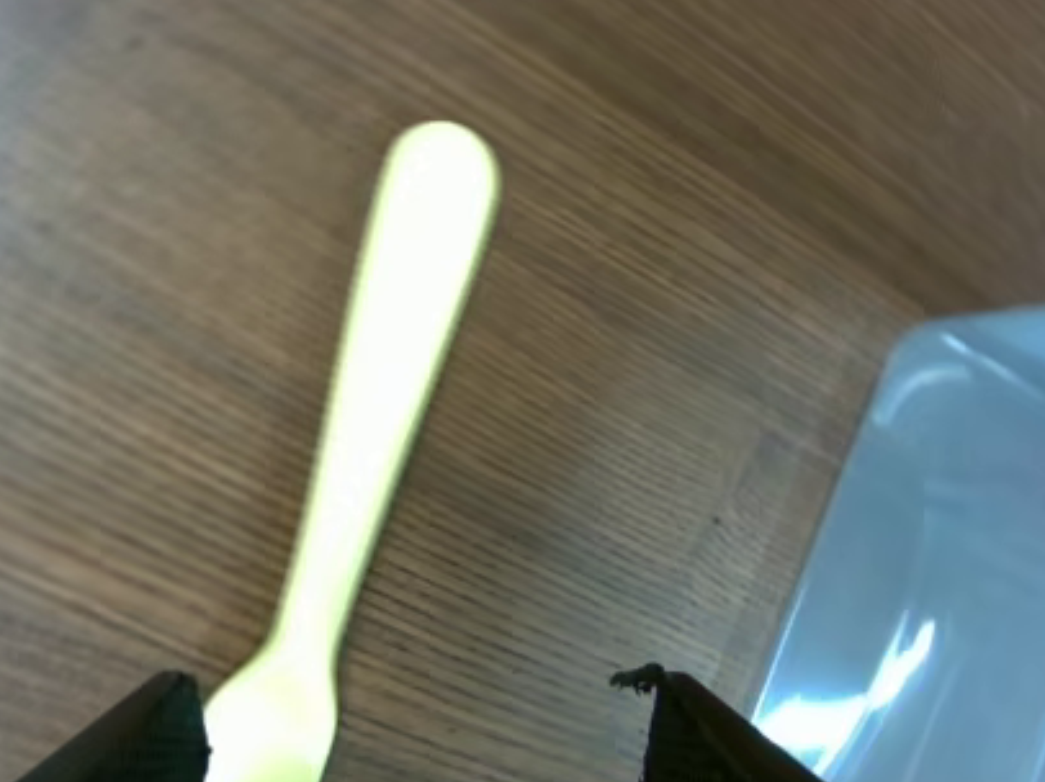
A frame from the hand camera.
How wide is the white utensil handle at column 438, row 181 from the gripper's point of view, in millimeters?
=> 18 mm.
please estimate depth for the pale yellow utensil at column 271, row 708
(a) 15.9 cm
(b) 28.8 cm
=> (a)
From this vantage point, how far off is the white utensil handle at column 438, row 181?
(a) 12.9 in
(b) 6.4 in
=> (b)
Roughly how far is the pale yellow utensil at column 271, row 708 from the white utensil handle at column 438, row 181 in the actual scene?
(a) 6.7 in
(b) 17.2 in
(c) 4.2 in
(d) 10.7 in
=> (c)
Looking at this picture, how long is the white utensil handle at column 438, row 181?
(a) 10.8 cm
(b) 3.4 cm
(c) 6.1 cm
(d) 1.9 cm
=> (a)
